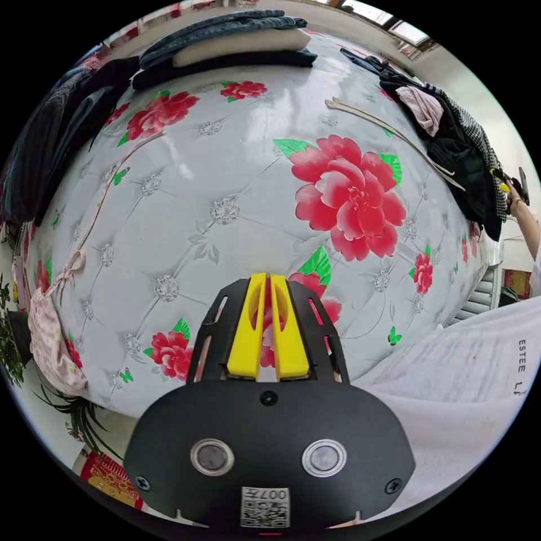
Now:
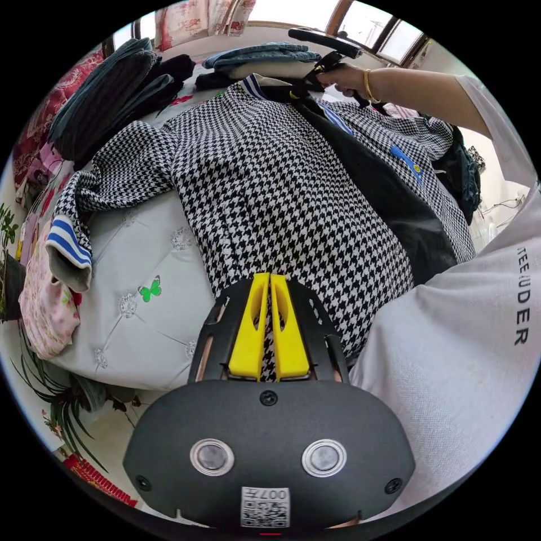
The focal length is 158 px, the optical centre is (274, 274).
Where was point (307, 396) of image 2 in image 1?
on the gripper
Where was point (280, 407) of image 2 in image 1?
on the gripper
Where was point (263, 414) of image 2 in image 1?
on the gripper
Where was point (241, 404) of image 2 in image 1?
on the gripper
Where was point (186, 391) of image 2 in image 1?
on the gripper
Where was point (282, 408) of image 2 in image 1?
on the gripper
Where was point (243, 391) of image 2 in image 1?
on the gripper
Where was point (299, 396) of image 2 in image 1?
on the gripper
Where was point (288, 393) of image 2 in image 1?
on the gripper
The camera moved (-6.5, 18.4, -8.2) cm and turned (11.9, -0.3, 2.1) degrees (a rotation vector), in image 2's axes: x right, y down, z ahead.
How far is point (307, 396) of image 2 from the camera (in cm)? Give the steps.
Same point in image 1: it moves with the camera, so can't triangulate
Depth ≈ 4.6 cm
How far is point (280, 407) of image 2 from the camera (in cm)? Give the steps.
Same point in image 1: it moves with the camera, so can't triangulate
Depth ≈ 4.3 cm
